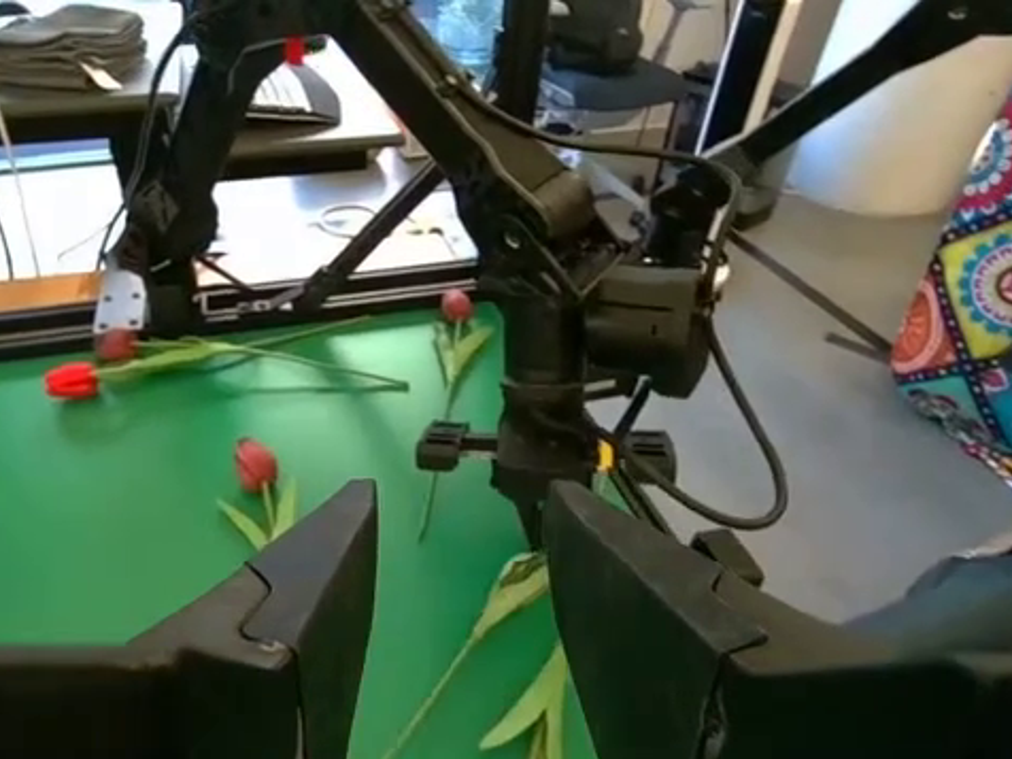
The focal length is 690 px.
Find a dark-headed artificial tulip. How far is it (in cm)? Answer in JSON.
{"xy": [258, 466], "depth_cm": 56.3}
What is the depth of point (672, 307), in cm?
39.9
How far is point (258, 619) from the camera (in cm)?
6.2
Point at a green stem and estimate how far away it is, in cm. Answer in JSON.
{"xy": [466, 649], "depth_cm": 47.0}
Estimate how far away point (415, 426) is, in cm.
64.8
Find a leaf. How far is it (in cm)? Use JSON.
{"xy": [234, 513], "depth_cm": 55.1}
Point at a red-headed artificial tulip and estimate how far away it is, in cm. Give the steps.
Pixel: (69, 381)
Edges: (45, 380), (98, 380)
Span in the image = 98 - 45 = 53 px
Real span ≈ 4.7 cm
Distance = focal length · real span / span in the image = 690 · 4.7 / 53 = 61.2 cm
